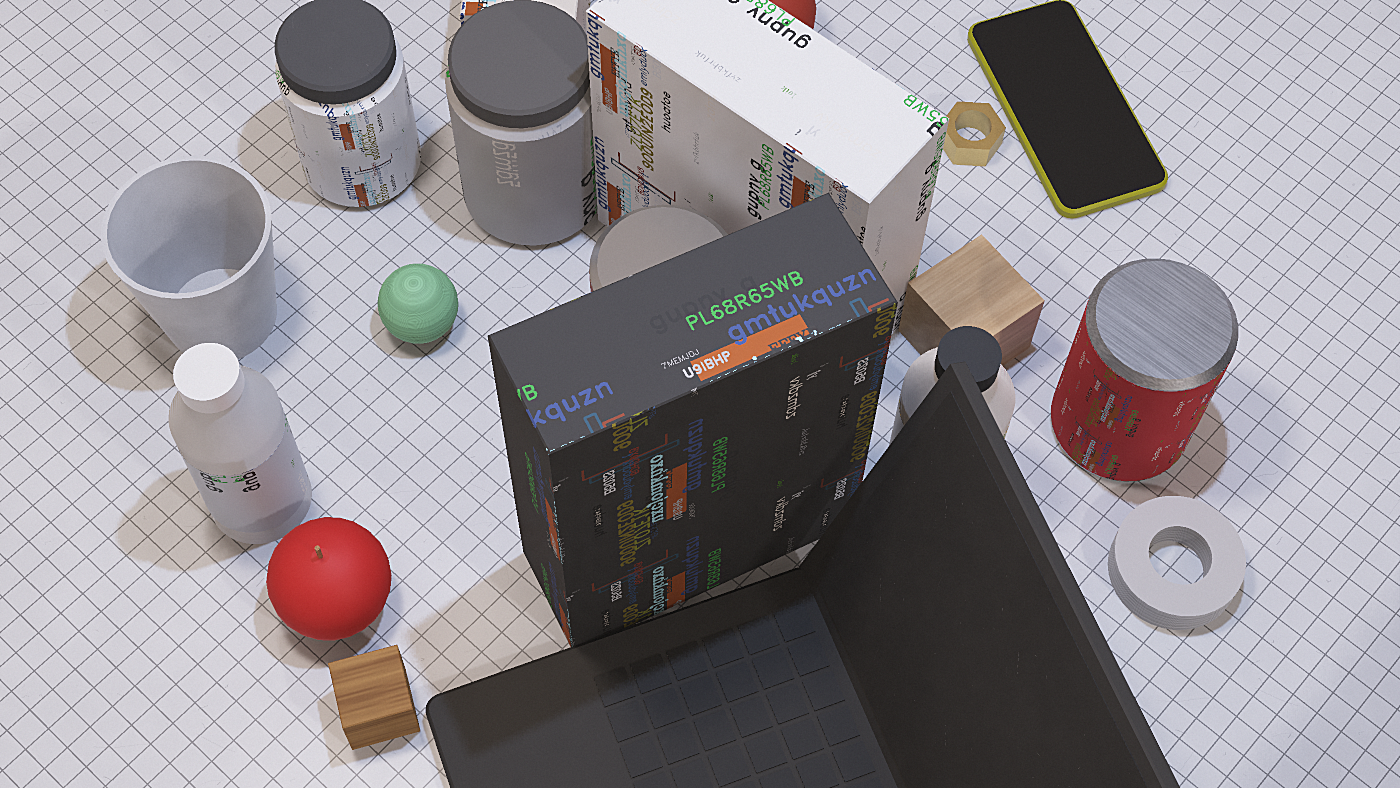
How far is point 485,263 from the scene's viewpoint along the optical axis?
3.630ft

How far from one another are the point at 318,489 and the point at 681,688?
220 mm

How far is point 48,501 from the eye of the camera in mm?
1036

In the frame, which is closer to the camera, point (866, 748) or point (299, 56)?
point (866, 748)

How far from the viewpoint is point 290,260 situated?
1106mm

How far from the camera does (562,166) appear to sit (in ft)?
3.436

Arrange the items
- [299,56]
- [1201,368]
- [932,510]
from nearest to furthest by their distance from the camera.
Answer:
[932,510] → [1201,368] → [299,56]

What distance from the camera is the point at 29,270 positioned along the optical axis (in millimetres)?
1101

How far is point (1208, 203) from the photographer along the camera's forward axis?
113.1cm

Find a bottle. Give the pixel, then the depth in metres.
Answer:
(238, 446), 0.939 metres

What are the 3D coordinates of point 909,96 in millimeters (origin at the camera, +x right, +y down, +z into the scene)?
(98, -139, 935)

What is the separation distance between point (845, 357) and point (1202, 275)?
0.225m

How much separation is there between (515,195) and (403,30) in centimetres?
17.9

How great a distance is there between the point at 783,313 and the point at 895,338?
0.266m

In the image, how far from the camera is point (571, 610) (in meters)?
0.952

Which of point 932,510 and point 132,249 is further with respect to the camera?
point 132,249

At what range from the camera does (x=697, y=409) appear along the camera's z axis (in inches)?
32.71

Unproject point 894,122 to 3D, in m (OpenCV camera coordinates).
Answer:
(0.090, -0.126, 0.928)
